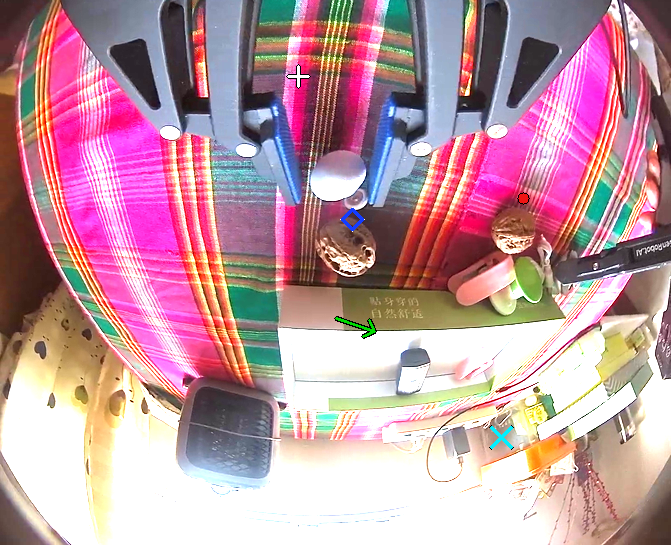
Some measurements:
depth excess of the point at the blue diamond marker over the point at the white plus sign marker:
4.0 centimetres
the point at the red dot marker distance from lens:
12.9 centimetres
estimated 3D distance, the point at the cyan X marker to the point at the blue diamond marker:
72.4 centimetres
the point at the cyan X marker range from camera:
46.2 centimetres
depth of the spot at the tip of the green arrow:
14.1 centimetres
